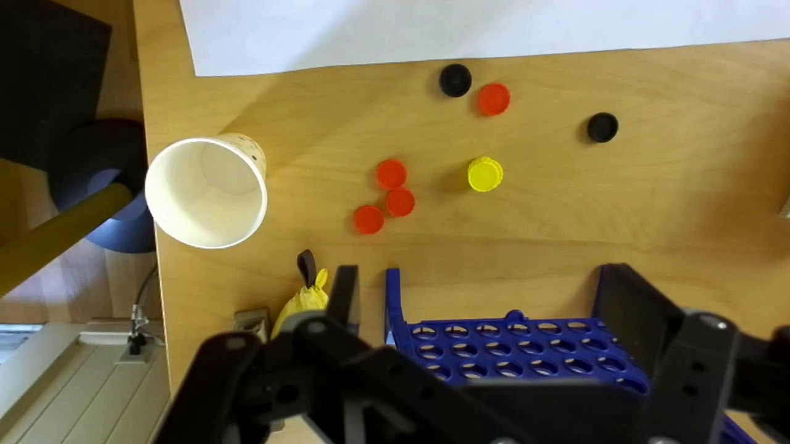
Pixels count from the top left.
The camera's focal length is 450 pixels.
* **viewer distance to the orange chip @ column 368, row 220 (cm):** 49
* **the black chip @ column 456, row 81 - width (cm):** 3
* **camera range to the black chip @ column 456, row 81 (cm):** 44
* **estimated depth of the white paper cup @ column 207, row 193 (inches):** 17
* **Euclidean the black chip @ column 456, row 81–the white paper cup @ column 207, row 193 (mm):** 266
